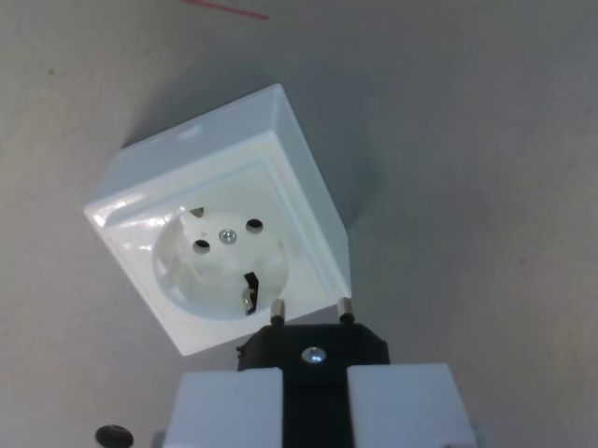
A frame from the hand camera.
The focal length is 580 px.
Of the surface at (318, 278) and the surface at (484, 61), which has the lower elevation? It's the surface at (484, 61).
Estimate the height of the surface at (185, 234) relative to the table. Its height is 3.7 centimeters.
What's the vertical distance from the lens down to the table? It's 19.4 centimeters up.
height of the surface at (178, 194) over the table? It's 5.2 centimeters up.
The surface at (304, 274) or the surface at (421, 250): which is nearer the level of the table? The surface at (421, 250) is lower.
